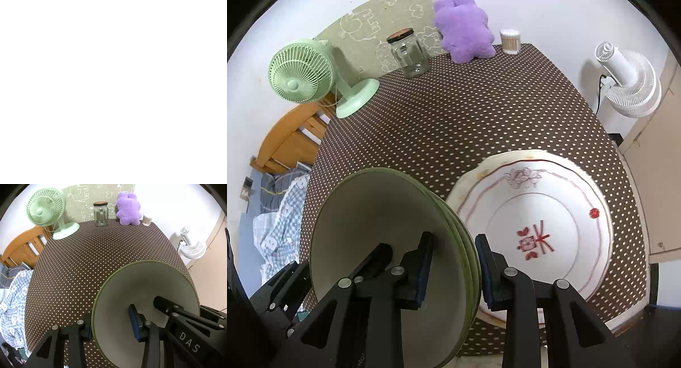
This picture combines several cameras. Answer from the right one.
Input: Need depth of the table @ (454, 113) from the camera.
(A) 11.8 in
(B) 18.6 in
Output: (A)
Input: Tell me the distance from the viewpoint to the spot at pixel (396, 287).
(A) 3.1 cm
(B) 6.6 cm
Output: (B)
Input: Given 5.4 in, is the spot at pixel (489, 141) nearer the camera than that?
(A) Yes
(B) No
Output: (B)
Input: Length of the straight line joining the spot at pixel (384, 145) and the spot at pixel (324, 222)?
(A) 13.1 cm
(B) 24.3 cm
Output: (B)
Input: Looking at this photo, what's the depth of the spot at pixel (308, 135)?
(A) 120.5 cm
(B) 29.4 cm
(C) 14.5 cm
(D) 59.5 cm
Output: (D)
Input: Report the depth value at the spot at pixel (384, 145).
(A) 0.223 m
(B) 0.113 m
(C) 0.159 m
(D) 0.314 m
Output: (D)
